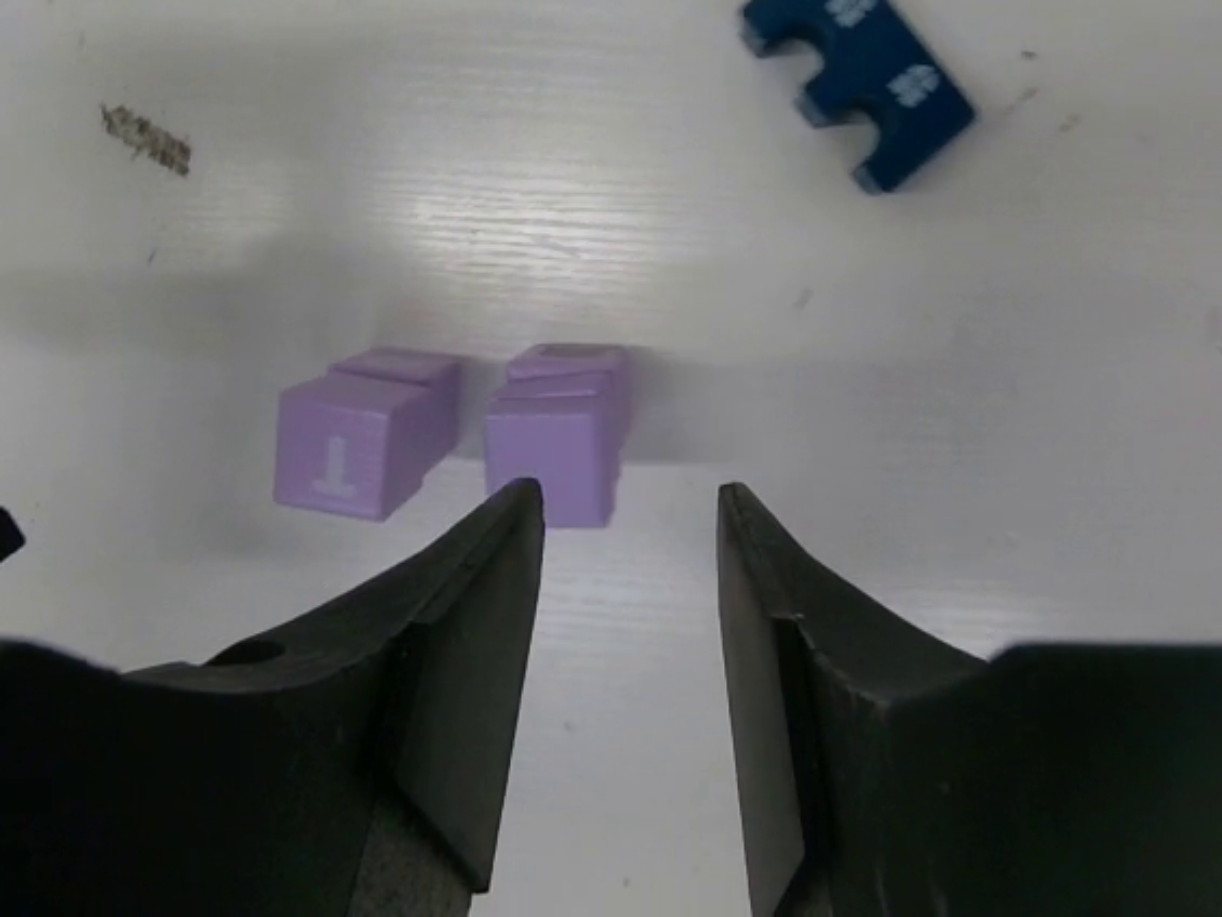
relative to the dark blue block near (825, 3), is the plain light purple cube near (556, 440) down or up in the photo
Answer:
Down
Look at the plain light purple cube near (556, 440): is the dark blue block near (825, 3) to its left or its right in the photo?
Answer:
Right
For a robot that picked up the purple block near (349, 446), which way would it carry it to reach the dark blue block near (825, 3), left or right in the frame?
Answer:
Right
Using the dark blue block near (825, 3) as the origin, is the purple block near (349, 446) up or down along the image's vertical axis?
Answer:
Down
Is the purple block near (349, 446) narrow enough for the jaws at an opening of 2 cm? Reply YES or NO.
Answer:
NO
